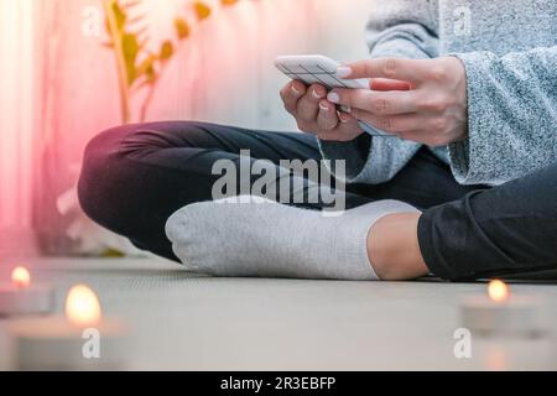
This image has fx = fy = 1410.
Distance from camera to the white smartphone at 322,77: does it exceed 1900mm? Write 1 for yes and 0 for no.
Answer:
0
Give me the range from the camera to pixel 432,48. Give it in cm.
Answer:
I'd say 156.4cm.
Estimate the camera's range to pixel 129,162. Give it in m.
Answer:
Maybe 1.511m.
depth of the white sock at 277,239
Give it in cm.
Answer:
Approximately 139.7cm.
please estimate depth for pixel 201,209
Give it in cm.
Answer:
Its depth is about 142.7cm.
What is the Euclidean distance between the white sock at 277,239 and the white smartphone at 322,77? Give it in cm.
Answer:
Around 18.1cm, point to point.
